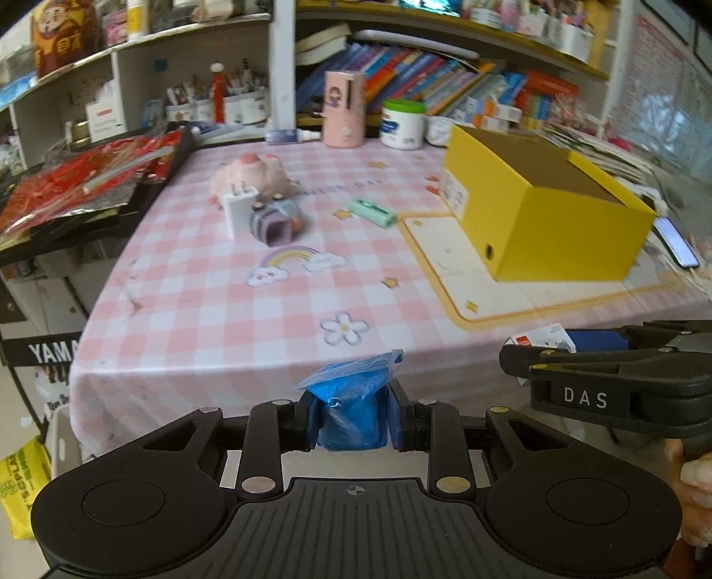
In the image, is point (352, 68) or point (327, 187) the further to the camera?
point (352, 68)

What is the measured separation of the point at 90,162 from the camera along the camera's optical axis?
18.40 inches

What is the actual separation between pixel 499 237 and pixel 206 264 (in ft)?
1.06

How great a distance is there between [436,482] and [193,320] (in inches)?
11.05

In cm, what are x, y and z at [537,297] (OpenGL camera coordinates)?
(20.3, 1.2, -33.9)

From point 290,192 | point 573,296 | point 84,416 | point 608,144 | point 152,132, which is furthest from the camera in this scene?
point 608,144

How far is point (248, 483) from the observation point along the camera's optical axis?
0.06 m

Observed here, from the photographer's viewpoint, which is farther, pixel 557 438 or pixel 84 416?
pixel 84 416

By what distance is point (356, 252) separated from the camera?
1.220 feet

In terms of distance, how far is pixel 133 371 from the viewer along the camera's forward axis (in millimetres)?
239

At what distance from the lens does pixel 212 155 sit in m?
0.61

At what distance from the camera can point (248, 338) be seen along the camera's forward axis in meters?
0.28

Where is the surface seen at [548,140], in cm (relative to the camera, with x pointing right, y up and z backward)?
(51.8, 45.3, -71.2)

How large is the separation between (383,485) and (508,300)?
315 mm

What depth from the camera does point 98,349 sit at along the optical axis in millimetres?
248

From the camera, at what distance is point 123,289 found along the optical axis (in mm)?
308

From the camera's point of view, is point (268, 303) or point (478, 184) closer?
point (268, 303)

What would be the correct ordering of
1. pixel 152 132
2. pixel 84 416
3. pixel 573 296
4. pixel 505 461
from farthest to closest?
1. pixel 152 132
2. pixel 573 296
3. pixel 84 416
4. pixel 505 461

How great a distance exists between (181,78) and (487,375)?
42.23 inches

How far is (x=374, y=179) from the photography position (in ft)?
1.73

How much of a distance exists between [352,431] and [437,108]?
0.88 meters

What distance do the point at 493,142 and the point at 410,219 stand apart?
0.632ft

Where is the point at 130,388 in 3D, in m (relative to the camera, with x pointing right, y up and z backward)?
(-0.208, -0.074, -0.247)
